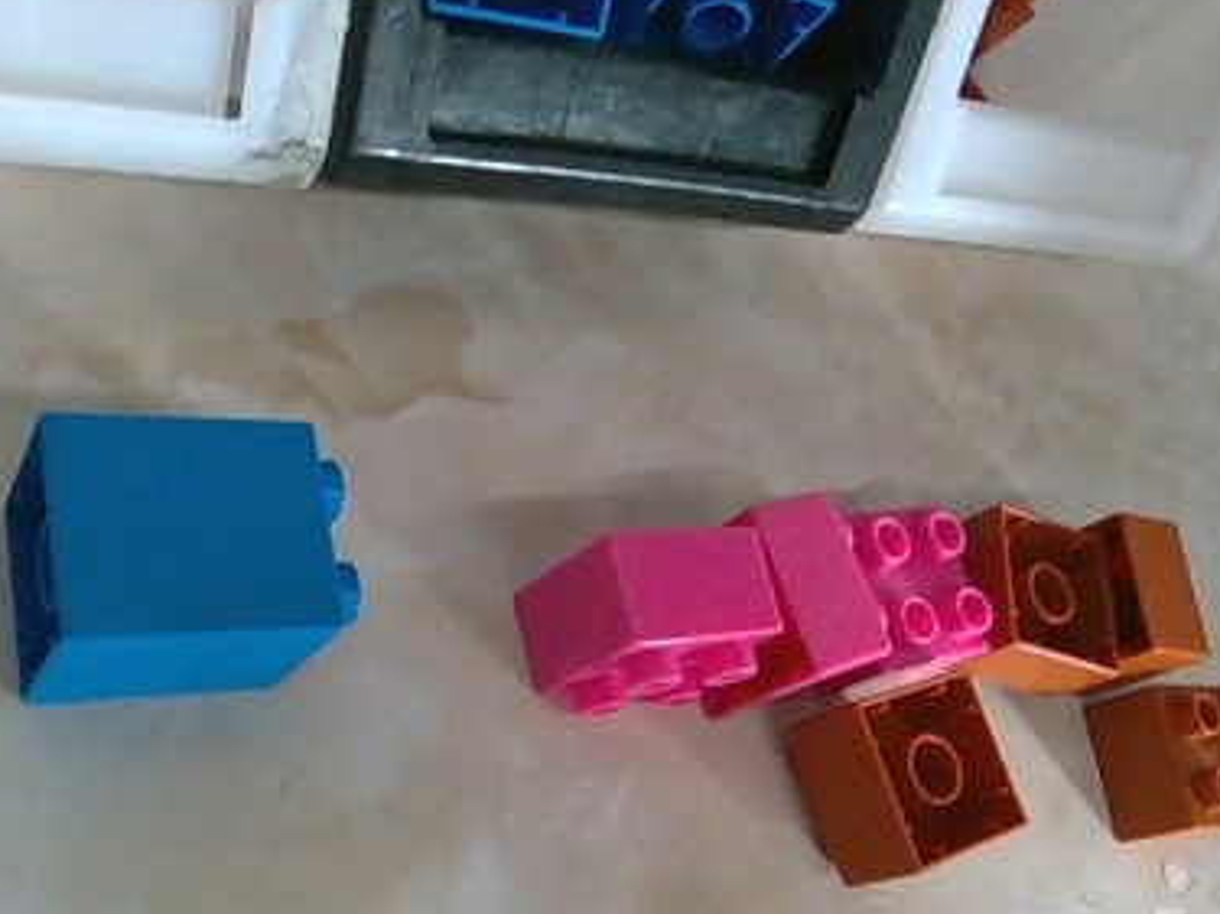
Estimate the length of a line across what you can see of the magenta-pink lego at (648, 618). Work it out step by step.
Physical span ≈ 4.3 cm
Endpoints: (527, 648), (774, 587)
Apparent span = sqrt((774 - 527)^2 + (648 - 587)^2) = 254 px
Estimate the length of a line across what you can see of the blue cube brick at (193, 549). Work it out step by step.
Physical span ≈ 4.7 cm
Endpoints: (12, 561), (330, 541)
Apparent span = sqrt((330 - 12)^2 + (561 - 541)^2) = 319 px
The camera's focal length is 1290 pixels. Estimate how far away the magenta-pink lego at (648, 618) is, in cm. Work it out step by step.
Depth = focal length * physical span / apparent span = 1290 * 4.3 / 254 = 21.8 cm
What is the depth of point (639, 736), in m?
0.231
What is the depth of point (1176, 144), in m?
0.310
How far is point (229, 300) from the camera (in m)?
0.222
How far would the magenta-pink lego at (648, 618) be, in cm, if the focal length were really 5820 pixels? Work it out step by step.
Depth = focal length * physical span / apparent span = 5820 * 4.3 / 254 = 98.5 cm
